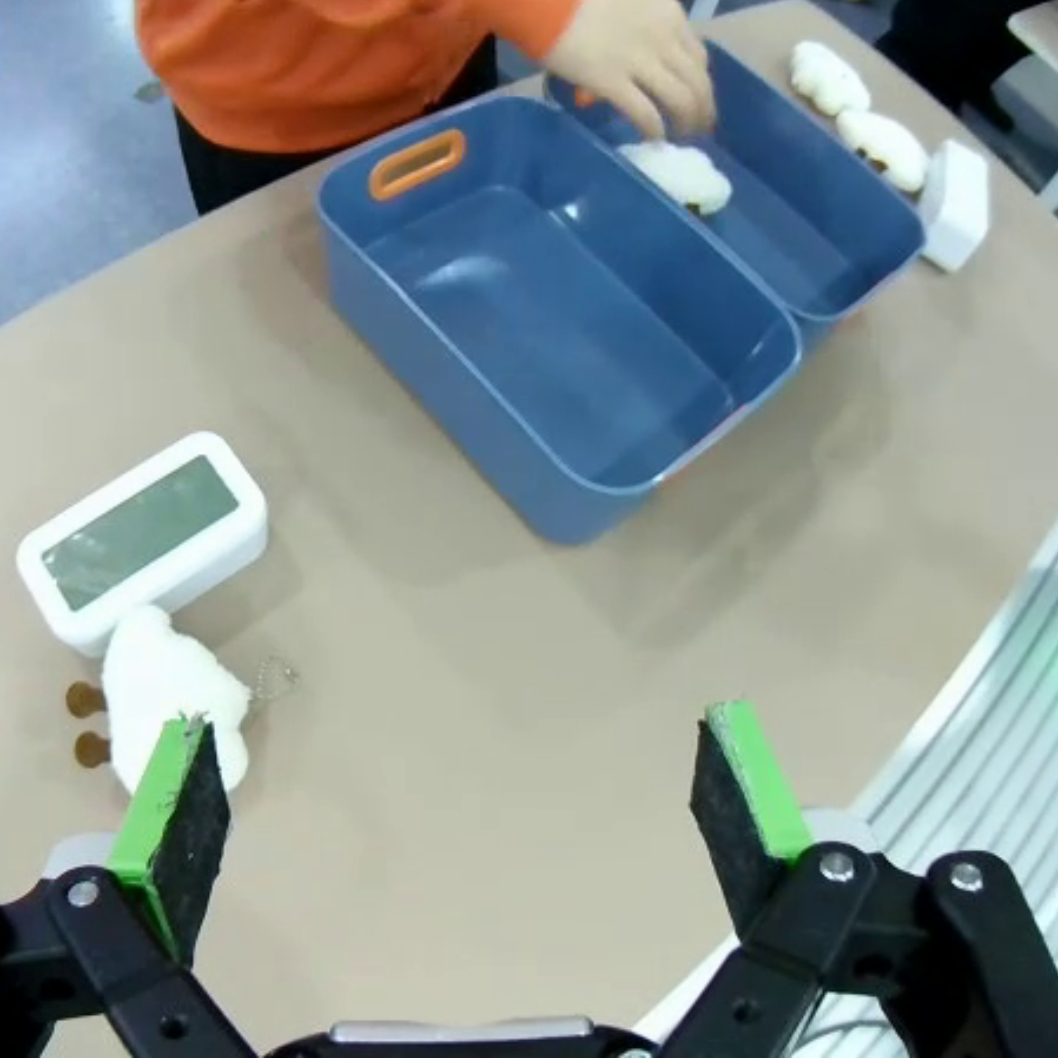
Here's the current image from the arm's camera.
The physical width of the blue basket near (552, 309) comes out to 0.291 m.
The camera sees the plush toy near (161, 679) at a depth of 0.404 m.
